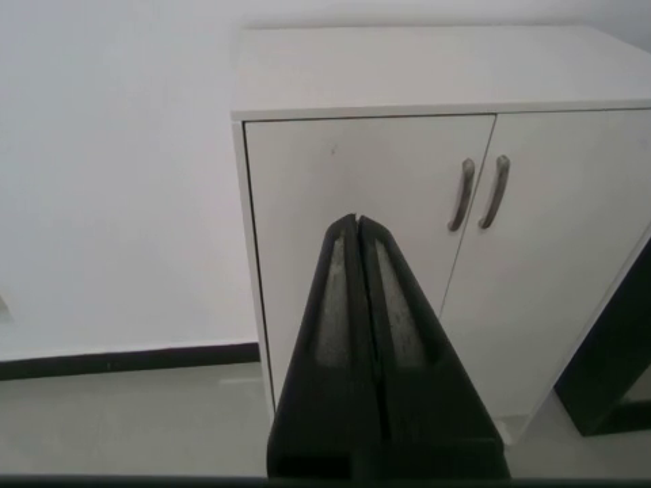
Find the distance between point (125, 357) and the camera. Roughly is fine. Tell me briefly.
Roughly 1.09 m.
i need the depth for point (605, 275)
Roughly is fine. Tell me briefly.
Around 0.65 m.
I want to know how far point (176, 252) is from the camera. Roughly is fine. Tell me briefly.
Approximately 0.91 m.
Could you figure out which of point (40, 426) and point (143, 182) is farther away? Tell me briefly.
Point (40, 426), it's more distant.
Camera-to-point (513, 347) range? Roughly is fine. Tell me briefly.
Its depth is about 0.75 m.
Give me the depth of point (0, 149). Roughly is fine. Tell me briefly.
Around 0.73 m.
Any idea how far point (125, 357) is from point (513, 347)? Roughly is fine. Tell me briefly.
0.88 m or so.
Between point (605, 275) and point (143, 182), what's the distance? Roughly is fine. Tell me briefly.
About 0.77 m.
